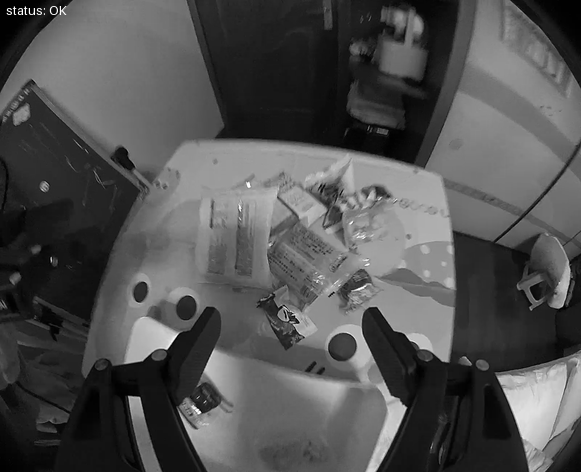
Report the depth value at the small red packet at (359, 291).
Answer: About 10.8 inches.
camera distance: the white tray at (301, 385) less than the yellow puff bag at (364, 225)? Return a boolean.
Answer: True
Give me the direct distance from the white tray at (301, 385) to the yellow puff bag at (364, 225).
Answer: About 9.3 inches.
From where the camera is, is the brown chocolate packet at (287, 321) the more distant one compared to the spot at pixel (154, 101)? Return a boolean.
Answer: False
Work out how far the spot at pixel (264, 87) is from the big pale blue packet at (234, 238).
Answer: About 52.5 inches.
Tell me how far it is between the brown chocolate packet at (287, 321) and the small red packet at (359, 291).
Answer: About 4.1 inches.
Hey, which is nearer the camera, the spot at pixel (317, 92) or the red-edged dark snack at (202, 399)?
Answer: The red-edged dark snack at (202, 399).
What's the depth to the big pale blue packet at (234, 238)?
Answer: About 11.8 inches.
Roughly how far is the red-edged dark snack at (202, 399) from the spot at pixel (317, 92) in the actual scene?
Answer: About 59.0 inches.
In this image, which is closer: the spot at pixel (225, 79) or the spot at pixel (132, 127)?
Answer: The spot at pixel (132, 127).
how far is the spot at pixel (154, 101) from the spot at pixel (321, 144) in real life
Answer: About 41.7 inches.
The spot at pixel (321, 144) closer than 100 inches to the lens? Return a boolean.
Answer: True
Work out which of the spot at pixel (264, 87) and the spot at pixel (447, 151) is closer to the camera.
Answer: The spot at pixel (447, 151).
